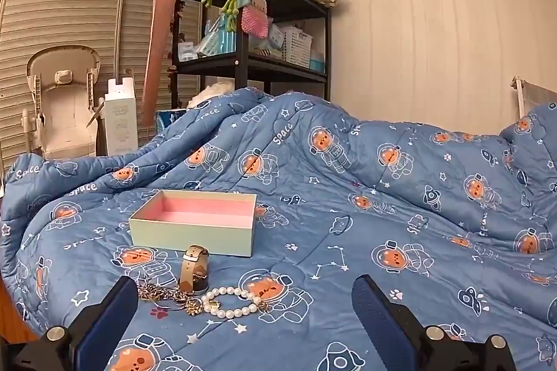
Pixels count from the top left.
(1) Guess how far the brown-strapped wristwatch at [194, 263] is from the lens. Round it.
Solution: 0.31 m
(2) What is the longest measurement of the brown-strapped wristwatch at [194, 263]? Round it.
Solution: 0.06 m
